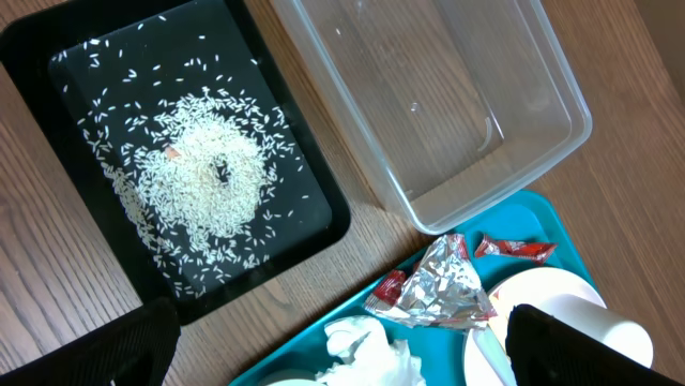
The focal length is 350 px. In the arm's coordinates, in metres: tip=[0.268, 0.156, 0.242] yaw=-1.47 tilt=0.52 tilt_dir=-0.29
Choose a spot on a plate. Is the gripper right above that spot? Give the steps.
Plate: pixel (531, 287)
Going straight down, the gripper lands at: (286, 234)
Error right in the image ≈ 0.258 m
Error up in the image ≈ -0.057 m
Image right, in the arm's axes = (cos(yaw), sin(yaw)) = (cos(-1.47), sin(-1.47)) = (0.101, -0.995)
Image up, in the arm's axes = (-sin(yaw), cos(yaw)) = (0.995, 0.101)
Move = error right × image right + error up × image up = 0.258 × (0.101, -0.995) + (-0.057) × (0.995, 0.101) = (-0.031, -0.262) m
Target = tip + move = (0.268, 0.156) + (-0.031, -0.262) = (0.237, -0.106) m
Length of the move = √((-0.031)² + (-0.262)²) = 0.264 m
Lined up (within 0.02 m)? 0.264 ≥ 0.02, so no
